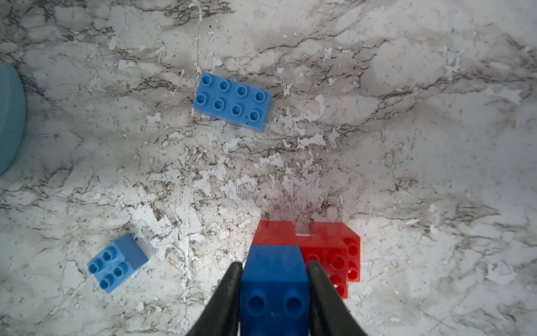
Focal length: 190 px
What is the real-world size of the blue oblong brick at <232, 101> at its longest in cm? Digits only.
6.4

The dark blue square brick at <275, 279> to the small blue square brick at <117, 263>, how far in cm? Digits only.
17.1

